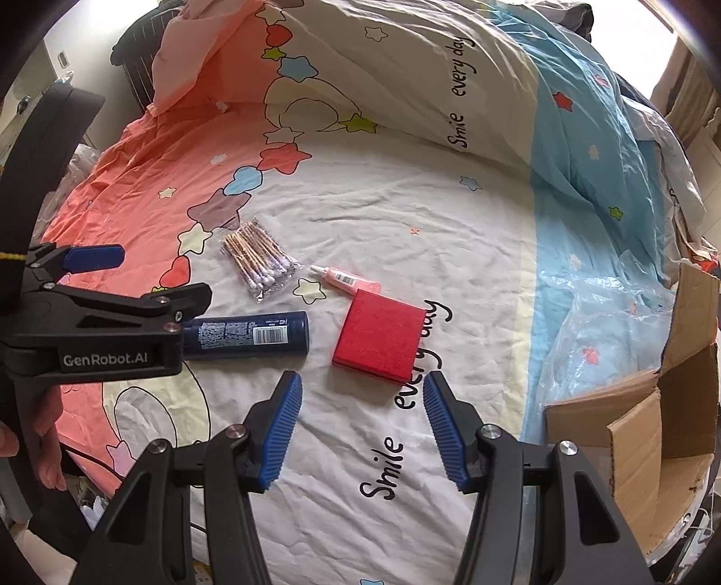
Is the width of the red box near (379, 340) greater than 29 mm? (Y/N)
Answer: Y.
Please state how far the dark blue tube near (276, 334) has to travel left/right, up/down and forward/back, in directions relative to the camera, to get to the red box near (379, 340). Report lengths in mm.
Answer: Right by 90 mm, down by 5 mm and back by 1 mm.
